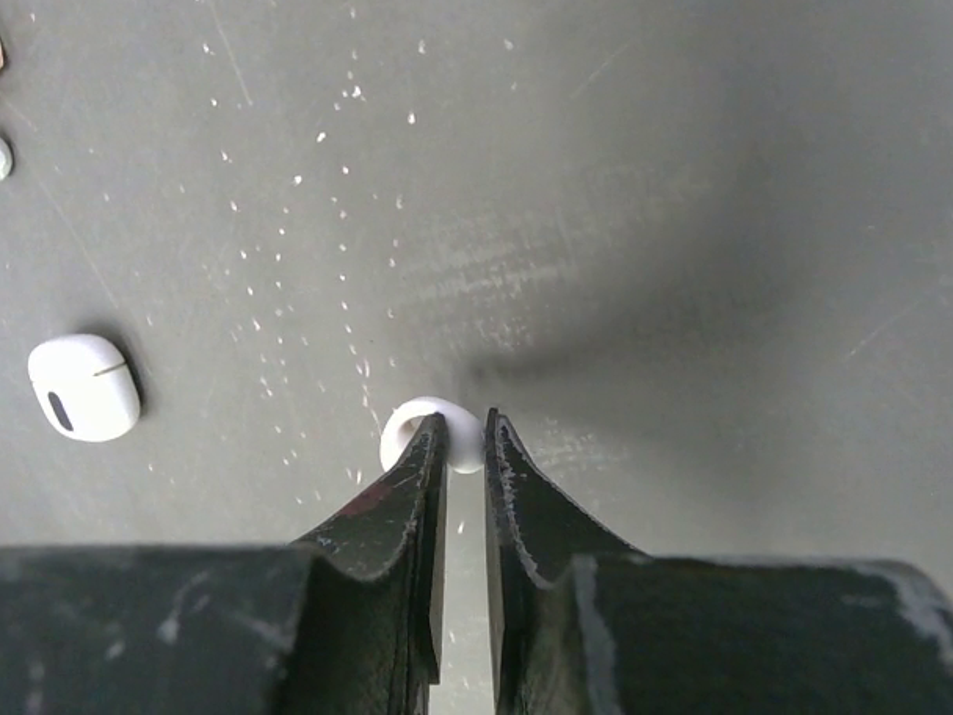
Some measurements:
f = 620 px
Q1. What's the distance from my viewpoint to the white charging case seen at (80, 377)? No need to be exact.
A1. Looks like 24 centimetres.

Q2. Is the white charging case seen at (80, 377) located on the left relative to the gripper in this image? Answer yes or no.
A2. yes

